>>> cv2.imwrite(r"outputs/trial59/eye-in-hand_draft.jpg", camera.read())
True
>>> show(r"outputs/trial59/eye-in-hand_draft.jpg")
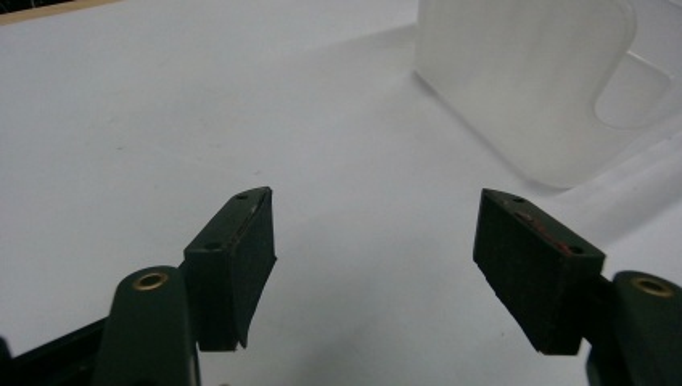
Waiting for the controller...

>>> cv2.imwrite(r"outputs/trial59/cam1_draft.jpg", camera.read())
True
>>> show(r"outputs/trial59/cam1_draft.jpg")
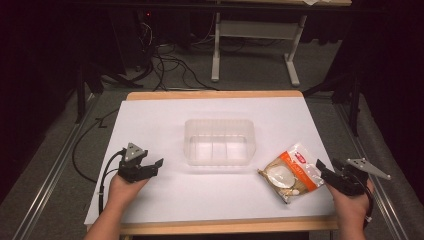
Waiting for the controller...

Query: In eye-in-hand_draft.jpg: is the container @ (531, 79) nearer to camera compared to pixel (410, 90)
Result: yep
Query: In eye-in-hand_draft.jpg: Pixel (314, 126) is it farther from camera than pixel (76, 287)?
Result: yep
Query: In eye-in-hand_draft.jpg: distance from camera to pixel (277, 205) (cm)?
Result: 17.5
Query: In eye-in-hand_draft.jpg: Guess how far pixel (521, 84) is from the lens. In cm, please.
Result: 16.6
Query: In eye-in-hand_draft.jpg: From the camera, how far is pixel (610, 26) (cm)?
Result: 12.4
